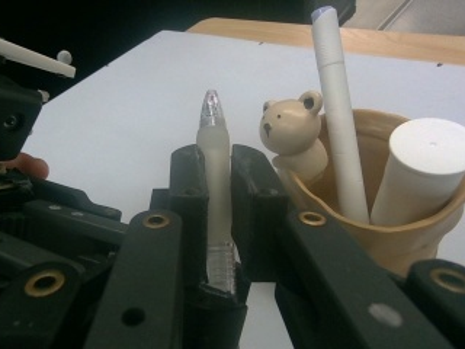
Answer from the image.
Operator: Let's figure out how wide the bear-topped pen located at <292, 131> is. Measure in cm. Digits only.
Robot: 2.5
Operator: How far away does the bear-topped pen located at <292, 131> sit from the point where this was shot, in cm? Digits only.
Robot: 13.3
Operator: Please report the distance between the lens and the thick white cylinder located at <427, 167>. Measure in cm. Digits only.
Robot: 10.5
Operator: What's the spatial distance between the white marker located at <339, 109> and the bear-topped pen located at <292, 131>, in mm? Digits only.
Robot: 36
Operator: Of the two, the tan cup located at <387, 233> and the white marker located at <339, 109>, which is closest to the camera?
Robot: tan cup
